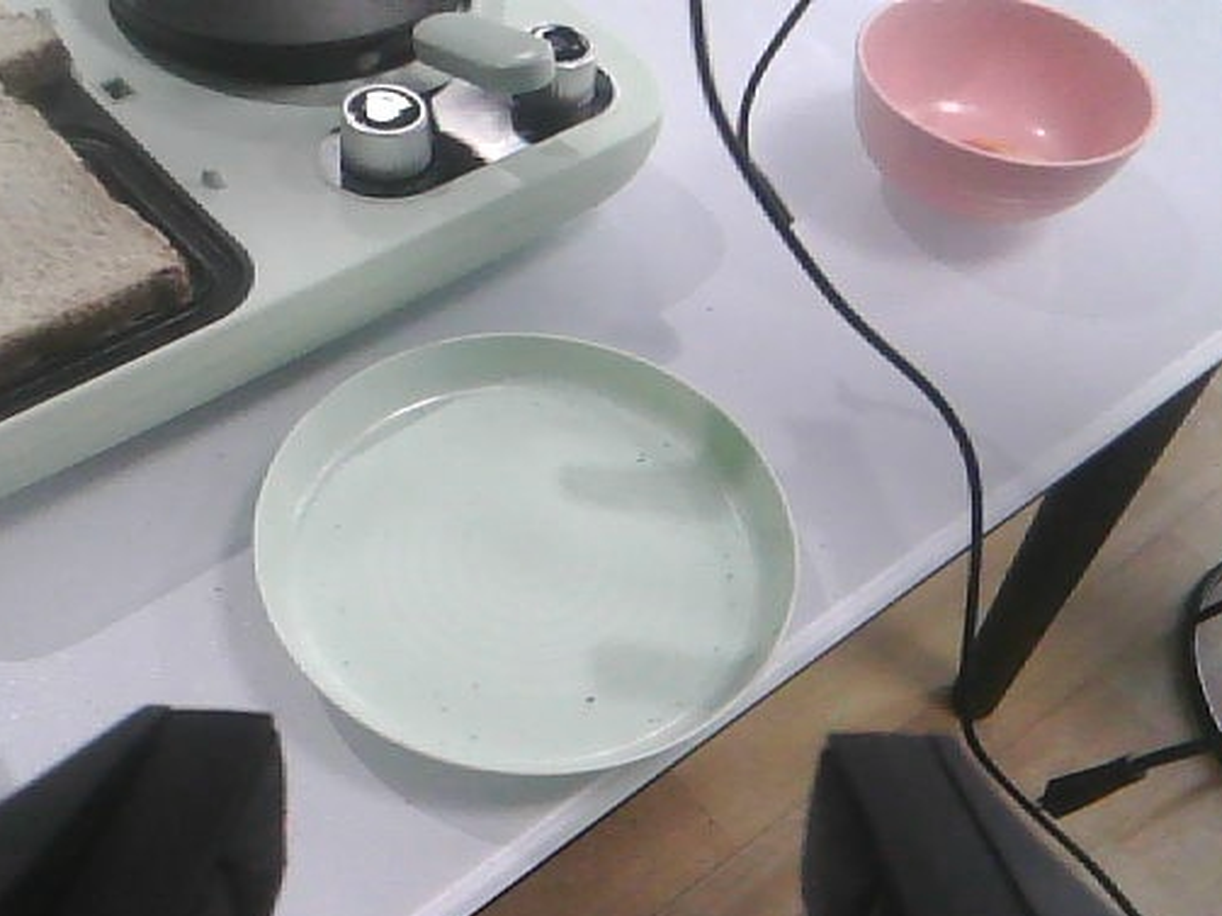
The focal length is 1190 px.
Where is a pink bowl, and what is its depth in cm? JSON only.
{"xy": [999, 108], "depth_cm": 58.7}
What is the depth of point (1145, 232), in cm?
56.9
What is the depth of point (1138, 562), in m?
1.529
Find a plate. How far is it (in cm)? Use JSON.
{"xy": [528, 547], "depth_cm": 42.1}
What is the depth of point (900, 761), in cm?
10.4
